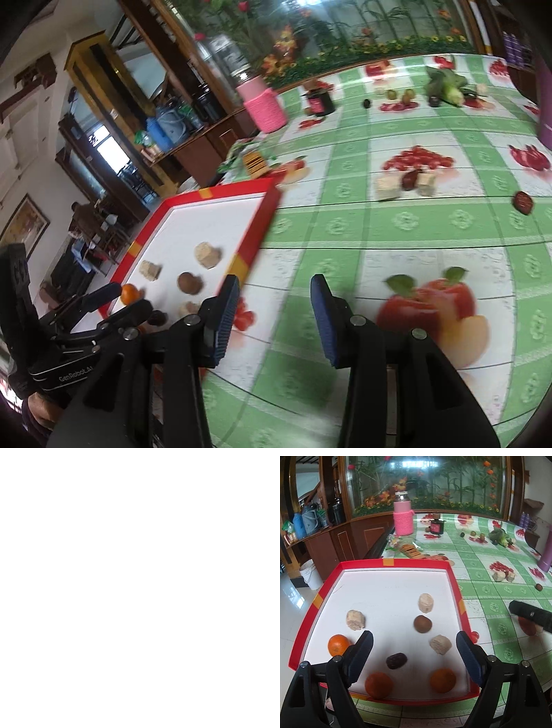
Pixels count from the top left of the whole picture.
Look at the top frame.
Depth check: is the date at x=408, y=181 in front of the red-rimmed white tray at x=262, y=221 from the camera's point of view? Yes
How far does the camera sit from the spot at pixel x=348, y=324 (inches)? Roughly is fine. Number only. 3
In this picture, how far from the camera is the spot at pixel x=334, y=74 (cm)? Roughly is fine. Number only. 46
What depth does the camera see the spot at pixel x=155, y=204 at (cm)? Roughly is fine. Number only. 343
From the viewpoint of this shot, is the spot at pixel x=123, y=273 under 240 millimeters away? No
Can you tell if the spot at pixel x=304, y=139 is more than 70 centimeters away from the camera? No
